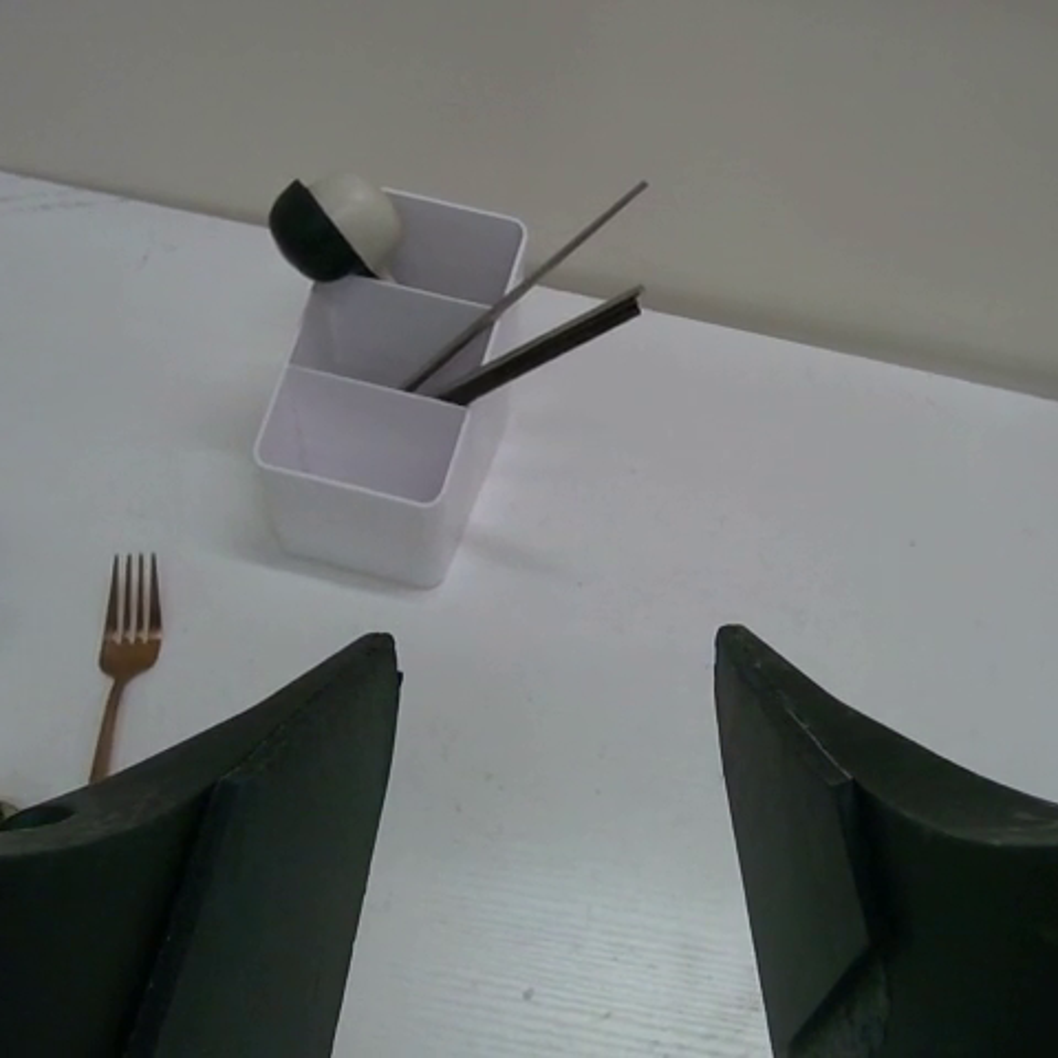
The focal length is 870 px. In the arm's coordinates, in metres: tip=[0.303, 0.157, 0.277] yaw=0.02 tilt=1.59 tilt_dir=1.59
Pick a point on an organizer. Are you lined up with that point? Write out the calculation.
Organizer: at (358, 497)
Spot straight below the gripper: (502, 1011)
Offset right in the picture ≈ -0.080 m
Offset up in the picture ≈ 0.198 m
Picture right, in the arm's axes = (cos(yaw), sin(yaw)) = (cos(0.02), sin(0.02)) = (1.000, 0.020)
Picture up, in the arm's axes = (-sin(yaw), cos(yaw)) = (-0.020, 1.000)
Move = offset right · picture right + offset up · picture up = -0.080 · (1.000, 0.020) + 0.198 · (-0.020, 1.000) = (-0.084, 0.196) m
Target = tip + move = (0.303, 0.157) + (-0.084, 0.196) = (0.219, 0.353) m
Length of the move = √((-0.084)² + 0.196²) = 0.213 m
Lined up (within 0.02 m)? 0.213 ≥ 0.02, so no
